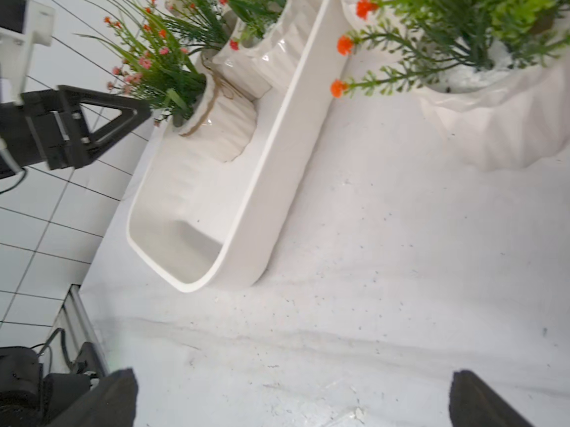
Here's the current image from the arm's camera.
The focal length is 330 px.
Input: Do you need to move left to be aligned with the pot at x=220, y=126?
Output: yes
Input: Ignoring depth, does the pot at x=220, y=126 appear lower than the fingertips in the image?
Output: no
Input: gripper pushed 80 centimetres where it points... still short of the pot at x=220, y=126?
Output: no
